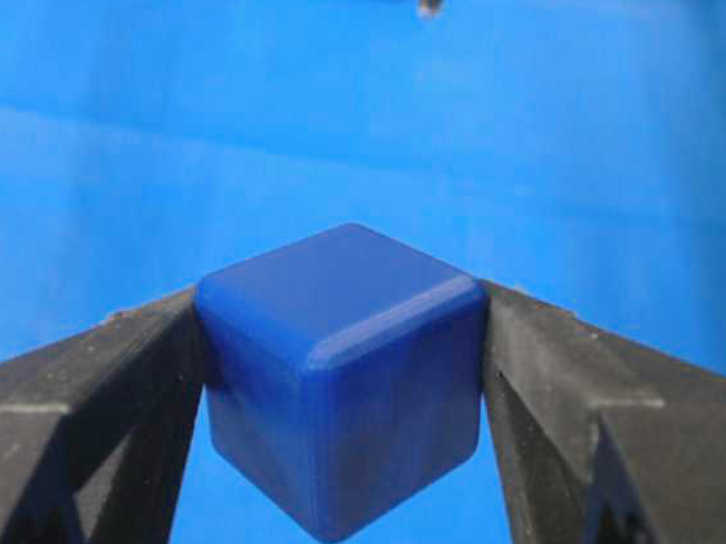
Which is the far one, pixel (x=449, y=92) or the block at pixel (x=337, y=376)? -> pixel (x=449, y=92)
closest to cam between pixel (x=240, y=421) and pixel (x=608, y=275)? -> pixel (x=240, y=421)
If I'm looking through this camera, how far away is pixel (x=199, y=290)? A rough figure will do. -> around 6 in
